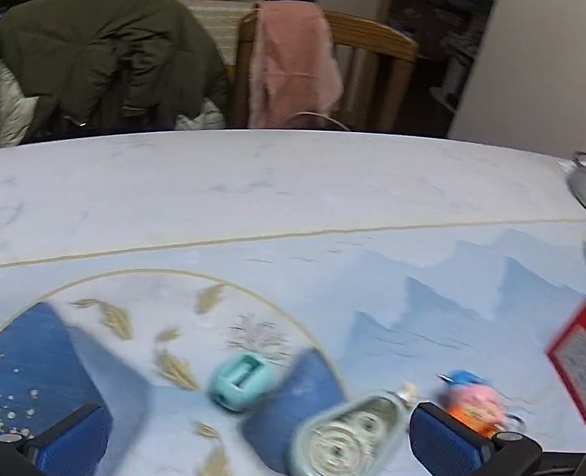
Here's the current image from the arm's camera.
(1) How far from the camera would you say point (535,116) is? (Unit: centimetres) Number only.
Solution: 97.7
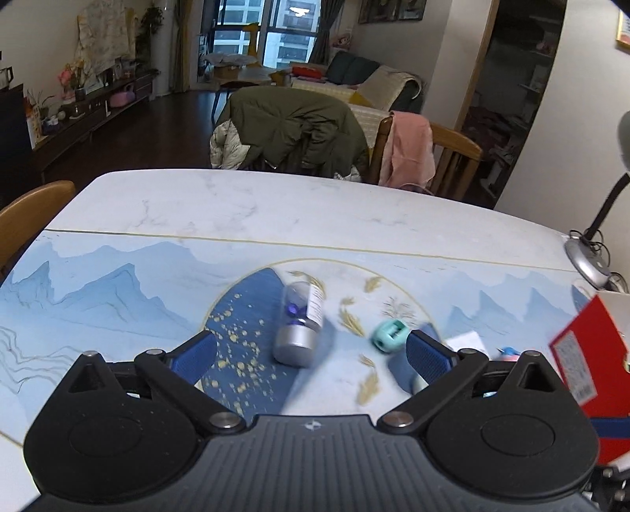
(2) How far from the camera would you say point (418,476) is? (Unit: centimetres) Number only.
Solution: 4.1
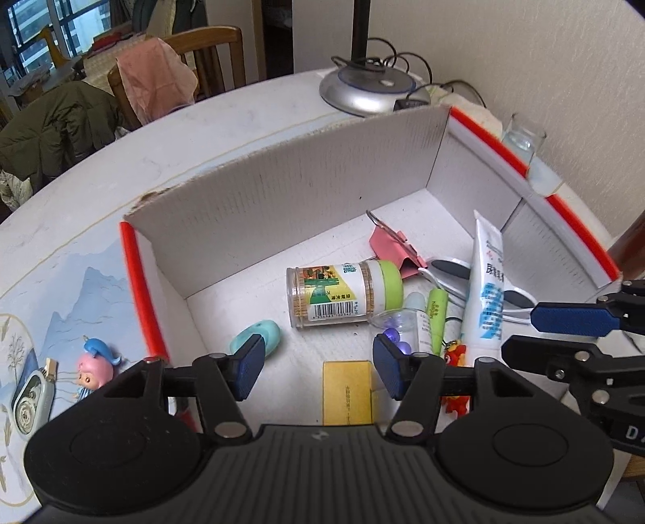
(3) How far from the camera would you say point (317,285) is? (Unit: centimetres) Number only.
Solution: 20.1
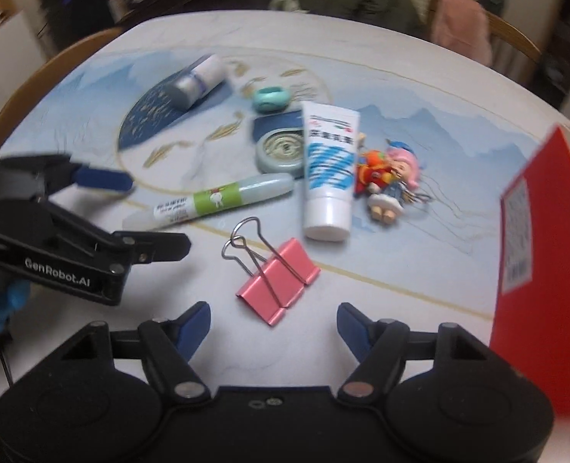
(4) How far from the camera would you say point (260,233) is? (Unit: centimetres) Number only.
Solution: 21.4
